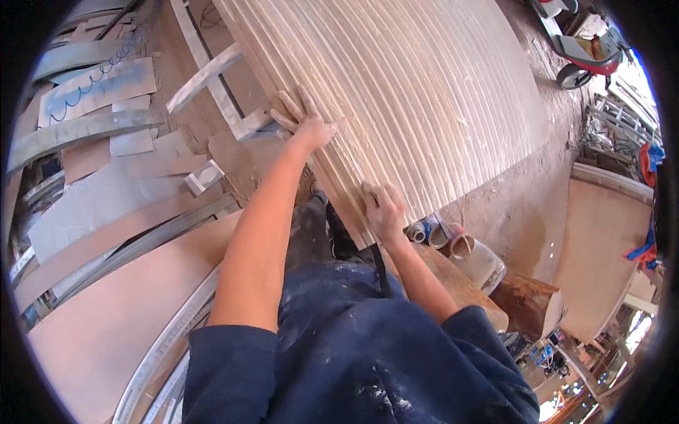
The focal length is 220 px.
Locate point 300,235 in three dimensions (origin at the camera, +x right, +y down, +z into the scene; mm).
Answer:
(-114, 65, 625)

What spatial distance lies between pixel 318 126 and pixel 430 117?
0.844ft

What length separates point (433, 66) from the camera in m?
0.376

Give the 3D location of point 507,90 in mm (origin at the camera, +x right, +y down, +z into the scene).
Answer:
(452, -330, 384)

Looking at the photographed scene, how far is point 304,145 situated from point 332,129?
8.2 cm

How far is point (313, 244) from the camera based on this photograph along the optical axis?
2.050 feet

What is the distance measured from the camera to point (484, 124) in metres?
0.427

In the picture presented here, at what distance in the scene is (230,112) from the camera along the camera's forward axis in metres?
0.448

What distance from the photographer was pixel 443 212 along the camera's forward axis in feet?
4.348

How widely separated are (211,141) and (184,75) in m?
0.478

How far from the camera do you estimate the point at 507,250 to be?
4.700 ft

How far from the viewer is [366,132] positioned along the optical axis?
1.429 feet

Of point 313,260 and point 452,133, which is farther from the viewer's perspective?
point 313,260

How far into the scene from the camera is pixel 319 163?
45.8 cm

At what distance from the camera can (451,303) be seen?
0.345 m

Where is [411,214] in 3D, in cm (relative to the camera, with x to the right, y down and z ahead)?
(17.5, 0.5, 50.9)

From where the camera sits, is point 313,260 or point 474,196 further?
point 474,196

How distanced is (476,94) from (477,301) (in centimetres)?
76.0

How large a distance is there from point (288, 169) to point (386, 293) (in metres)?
0.356

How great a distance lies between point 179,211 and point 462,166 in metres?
1.285

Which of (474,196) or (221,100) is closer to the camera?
(221,100)
